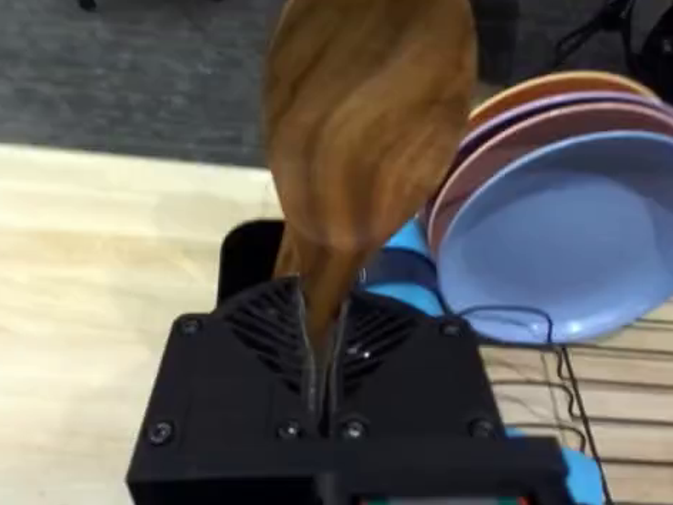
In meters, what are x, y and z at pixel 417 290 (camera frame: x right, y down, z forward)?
(0.049, 0.023, 0.318)

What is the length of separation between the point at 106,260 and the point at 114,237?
2.2 cm

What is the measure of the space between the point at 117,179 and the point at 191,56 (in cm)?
175.0

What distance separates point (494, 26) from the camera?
2459mm

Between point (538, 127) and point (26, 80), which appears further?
point (26, 80)

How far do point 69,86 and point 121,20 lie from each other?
1.462ft

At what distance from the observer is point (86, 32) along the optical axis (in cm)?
201.5

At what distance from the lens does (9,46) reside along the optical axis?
1.904 metres

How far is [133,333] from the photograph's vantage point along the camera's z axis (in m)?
0.374

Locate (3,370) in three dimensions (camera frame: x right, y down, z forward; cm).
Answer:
(-22.6, 8.0, 34.7)

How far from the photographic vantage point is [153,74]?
192.3 centimetres

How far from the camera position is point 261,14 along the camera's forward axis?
2.240 metres

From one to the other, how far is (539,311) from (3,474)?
36.8cm

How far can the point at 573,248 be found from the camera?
360mm

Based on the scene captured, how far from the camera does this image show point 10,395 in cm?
33.8

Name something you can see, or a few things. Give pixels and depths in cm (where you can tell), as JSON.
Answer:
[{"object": "darker spoon", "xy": [368, 124]}, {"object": "rack", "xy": [668, 387], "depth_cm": 40.9}]

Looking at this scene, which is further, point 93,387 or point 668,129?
point 93,387

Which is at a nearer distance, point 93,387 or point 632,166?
point 632,166
